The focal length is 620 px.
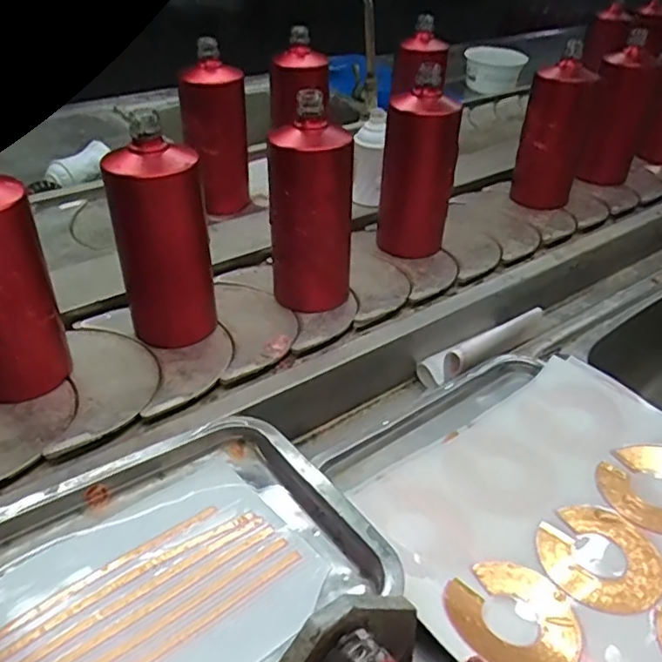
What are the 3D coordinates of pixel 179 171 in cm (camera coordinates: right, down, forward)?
(-12.6, -13.3, 51.4)

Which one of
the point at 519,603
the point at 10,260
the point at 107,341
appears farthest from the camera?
the point at 107,341

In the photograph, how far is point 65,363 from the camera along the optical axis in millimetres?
560

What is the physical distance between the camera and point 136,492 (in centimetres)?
42.7

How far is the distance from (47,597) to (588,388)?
1.484 ft

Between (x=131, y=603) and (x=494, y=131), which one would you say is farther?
(x=494, y=131)

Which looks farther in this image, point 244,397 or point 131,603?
point 244,397

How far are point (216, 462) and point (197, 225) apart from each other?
22.1 cm

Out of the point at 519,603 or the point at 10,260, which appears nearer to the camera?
the point at 519,603

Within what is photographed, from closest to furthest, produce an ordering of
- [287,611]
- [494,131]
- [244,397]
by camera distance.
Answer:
[287,611], [244,397], [494,131]

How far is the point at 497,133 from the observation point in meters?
1.177

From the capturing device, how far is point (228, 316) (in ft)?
2.099

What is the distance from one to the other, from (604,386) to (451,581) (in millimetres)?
247

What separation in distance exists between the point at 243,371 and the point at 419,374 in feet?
0.628

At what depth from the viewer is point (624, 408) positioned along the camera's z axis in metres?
0.535

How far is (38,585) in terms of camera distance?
36.7cm

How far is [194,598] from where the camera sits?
35.5cm

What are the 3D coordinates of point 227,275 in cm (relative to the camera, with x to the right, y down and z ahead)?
(-11.8, -6.3, 70.6)

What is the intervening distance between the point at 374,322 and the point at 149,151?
0.884 feet

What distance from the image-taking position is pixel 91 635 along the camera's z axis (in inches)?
13.44

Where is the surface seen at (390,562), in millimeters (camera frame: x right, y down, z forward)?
(35, 135, 362)

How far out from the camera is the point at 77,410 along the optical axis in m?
0.523

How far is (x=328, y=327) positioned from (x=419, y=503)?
0.722 feet
